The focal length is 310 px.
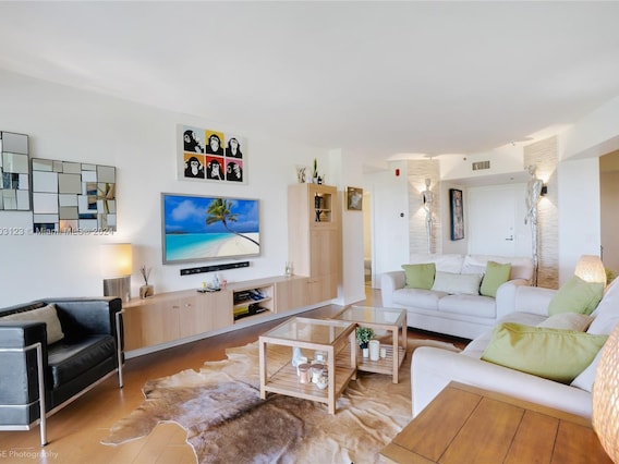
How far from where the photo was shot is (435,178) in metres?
6.10

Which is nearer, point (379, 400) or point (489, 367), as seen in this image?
point (489, 367)

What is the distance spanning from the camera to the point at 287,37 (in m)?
2.08

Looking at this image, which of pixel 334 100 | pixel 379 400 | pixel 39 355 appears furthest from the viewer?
pixel 334 100

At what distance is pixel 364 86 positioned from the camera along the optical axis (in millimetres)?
2776

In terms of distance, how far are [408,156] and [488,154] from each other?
1529mm

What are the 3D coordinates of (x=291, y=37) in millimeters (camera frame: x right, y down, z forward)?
(-115, -1289, 2077)

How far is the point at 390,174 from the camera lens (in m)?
6.17

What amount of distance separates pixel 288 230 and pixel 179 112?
2.02 metres

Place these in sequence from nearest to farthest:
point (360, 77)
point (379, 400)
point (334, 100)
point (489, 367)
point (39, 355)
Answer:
point (489, 367)
point (39, 355)
point (379, 400)
point (360, 77)
point (334, 100)

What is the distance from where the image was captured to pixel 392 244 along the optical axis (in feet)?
20.2

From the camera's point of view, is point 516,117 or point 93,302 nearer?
point 93,302

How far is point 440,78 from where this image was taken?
2.64m

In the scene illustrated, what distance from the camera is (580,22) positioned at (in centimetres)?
192

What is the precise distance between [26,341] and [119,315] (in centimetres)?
76

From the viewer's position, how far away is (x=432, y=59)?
7.66 feet

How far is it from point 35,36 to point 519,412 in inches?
129

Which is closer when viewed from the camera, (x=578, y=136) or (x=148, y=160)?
(x=148, y=160)

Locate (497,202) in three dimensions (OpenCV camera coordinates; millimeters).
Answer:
(4020, -640, 6499)

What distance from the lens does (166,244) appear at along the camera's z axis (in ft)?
11.2

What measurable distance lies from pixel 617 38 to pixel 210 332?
4469 mm

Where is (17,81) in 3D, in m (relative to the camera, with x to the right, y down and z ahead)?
(-2.36, -1.23, 2.64)

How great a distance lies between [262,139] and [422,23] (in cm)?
273
